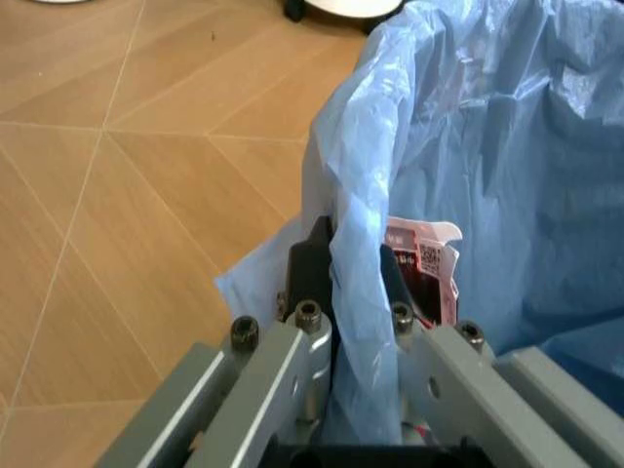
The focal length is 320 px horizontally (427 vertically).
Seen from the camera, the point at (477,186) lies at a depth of 17.8cm.
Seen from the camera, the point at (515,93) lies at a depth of 15.4cm.
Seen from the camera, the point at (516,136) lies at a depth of 16.3cm.
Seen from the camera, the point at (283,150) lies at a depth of 66.6cm.
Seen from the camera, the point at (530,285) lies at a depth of 19.1cm.
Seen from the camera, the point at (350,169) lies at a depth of 9.7cm.
